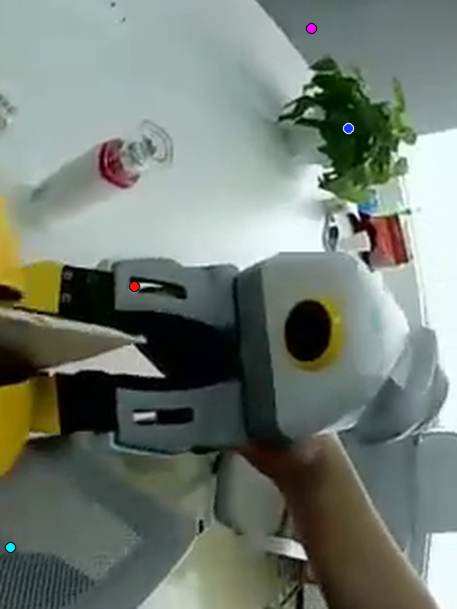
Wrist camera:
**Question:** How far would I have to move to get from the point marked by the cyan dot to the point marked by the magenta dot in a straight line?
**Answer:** 332.2cm

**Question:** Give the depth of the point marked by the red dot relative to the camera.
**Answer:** 18.3cm

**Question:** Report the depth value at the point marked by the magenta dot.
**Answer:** 254.5cm

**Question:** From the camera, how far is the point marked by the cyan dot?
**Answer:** 25.3cm

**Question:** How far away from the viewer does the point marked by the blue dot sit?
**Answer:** 89.9cm

